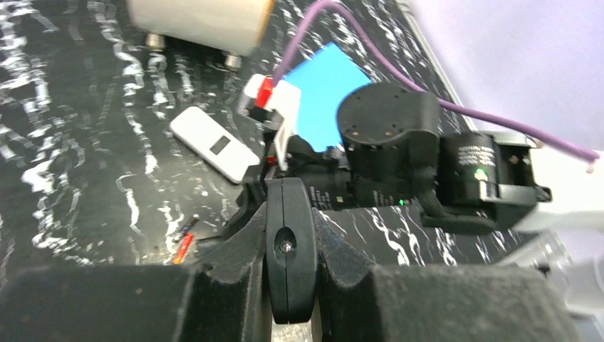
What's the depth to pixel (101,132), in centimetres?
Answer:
about 41.6 cm
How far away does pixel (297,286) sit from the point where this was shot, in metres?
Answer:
about 0.087 m
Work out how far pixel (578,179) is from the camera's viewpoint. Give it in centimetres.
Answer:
about 22.4 cm
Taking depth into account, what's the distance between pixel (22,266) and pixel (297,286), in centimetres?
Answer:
about 39.3 cm
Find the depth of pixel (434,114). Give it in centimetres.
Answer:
about 20.3 cm
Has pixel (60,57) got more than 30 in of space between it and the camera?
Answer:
no
